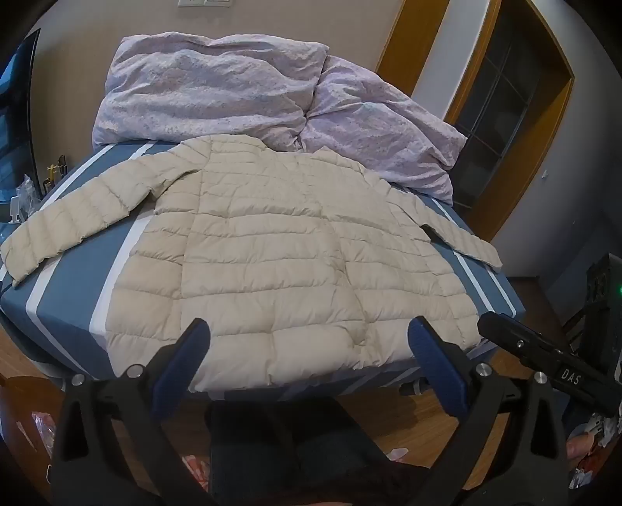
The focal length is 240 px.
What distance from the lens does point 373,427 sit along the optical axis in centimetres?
75.1

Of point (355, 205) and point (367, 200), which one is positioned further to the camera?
point (367, 200)

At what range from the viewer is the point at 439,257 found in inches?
16.61

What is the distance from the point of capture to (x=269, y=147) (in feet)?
1.962

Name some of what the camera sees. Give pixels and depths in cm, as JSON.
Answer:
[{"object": "beige quilted puffer jacket", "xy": [280, 249], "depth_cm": 30.1}, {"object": "crumpled lilac duvet", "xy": [233, 85], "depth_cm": 47.9}]

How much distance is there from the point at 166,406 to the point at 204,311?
0.553 feet

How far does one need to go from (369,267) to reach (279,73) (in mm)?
556

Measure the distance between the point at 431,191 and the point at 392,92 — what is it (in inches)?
14.41

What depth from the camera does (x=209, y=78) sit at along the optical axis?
452 millimetres

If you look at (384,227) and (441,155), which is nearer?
(384,227)

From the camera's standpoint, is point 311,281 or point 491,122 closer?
point 311,281

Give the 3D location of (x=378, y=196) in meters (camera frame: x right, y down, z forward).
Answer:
(0.165, -0.140, 0.550)

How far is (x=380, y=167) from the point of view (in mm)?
675

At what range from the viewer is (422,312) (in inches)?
11.89

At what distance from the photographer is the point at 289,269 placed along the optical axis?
28.1cm

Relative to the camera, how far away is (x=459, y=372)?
0.219ft

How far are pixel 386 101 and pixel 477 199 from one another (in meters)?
1.536

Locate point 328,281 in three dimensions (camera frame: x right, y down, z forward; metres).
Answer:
(0.021, 0.032, 0.281)
